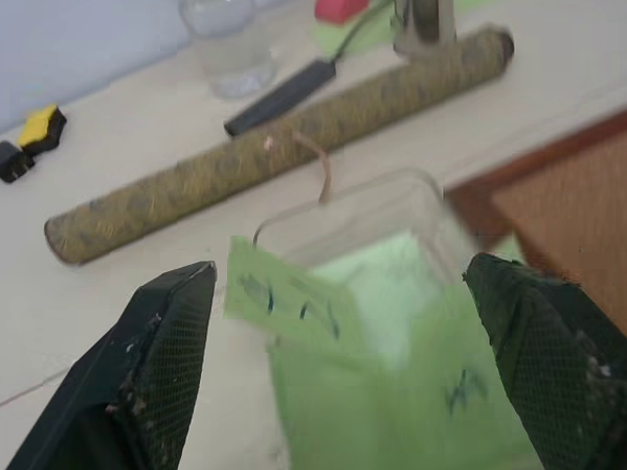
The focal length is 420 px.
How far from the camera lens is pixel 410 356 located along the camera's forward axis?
0.664 ft

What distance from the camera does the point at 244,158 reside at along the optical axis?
0.32 m

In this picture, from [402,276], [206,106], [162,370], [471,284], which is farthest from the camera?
[206,106]

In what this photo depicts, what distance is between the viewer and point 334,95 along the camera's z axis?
330 mm

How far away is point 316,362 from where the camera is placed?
0.18m

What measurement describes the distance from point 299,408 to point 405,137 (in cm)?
24.0

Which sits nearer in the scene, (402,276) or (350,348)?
(350,348)

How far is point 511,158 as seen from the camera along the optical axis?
0.29 metres

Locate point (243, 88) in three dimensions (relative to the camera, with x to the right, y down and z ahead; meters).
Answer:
(-0.072, -0.150, 0.416)

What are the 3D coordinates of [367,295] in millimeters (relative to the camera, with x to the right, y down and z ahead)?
(31, 35, 238)

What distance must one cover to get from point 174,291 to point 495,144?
0.29 meters

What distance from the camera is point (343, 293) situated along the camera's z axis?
24.0cm

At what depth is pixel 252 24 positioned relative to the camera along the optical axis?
388mm

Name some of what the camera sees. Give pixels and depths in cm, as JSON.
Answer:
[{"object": "note", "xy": [281, 298], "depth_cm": 20.1}]

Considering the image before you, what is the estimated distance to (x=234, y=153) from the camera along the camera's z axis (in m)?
0.32

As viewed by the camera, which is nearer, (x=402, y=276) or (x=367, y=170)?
(x=402, y=276)

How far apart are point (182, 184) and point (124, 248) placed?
7.4 cm
